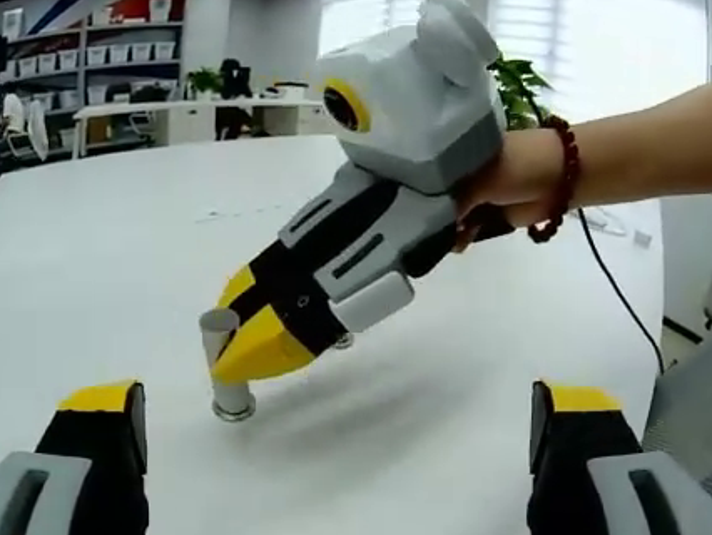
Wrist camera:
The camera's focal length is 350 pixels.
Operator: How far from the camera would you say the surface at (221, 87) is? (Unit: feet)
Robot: ~9.9 feet
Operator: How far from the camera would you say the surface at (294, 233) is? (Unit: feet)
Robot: ~0.6 feet
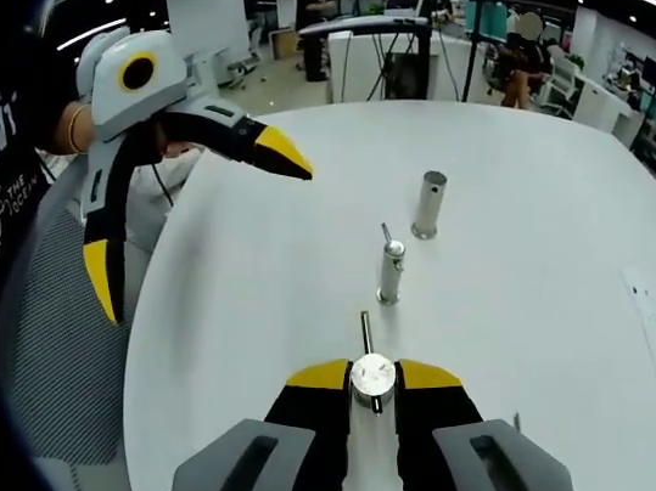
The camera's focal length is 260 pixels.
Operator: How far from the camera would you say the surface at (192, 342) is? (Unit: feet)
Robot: ~0.6 feet
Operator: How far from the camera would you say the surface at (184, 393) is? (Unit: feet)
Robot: ~0.5 feet
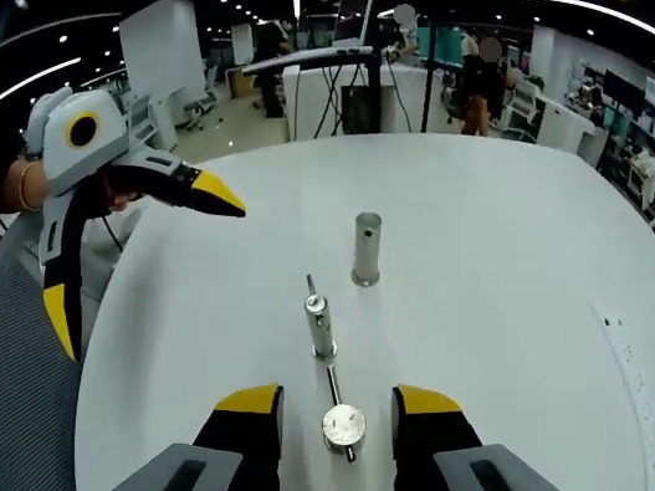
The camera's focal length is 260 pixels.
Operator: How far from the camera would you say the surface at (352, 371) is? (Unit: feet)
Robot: ~0.6 feet
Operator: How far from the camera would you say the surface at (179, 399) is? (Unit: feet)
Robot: ~0.5 feet
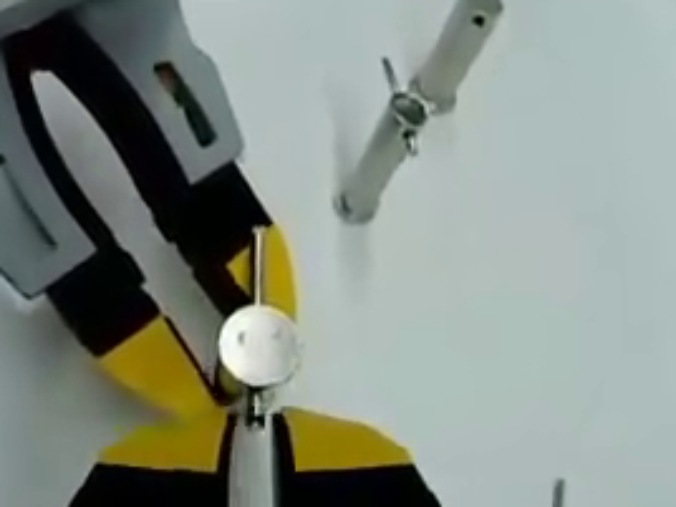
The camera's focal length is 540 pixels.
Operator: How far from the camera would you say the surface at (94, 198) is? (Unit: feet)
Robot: ~0.6 feet
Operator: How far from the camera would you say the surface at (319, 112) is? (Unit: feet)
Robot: ~0.8 feet
